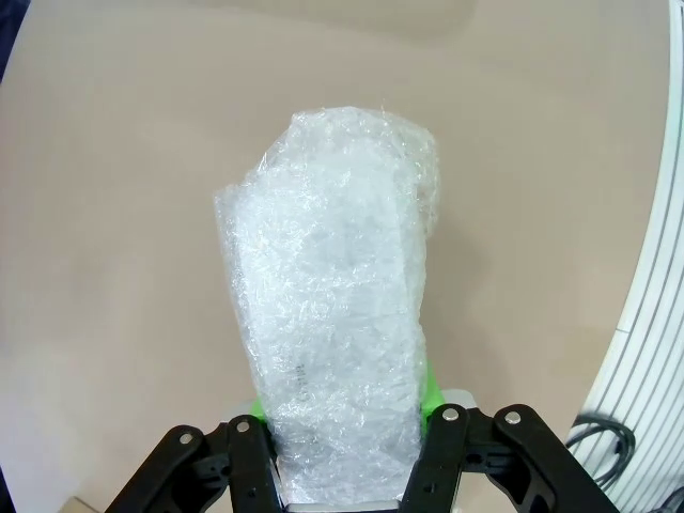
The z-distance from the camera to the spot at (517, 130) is 0.232m.
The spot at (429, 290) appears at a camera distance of 0.252m.
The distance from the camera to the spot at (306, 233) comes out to 0.102m.
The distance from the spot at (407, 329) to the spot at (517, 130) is 0.191m.
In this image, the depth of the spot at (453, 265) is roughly 0.248m.
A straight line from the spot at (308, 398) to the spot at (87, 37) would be 0.337m long.
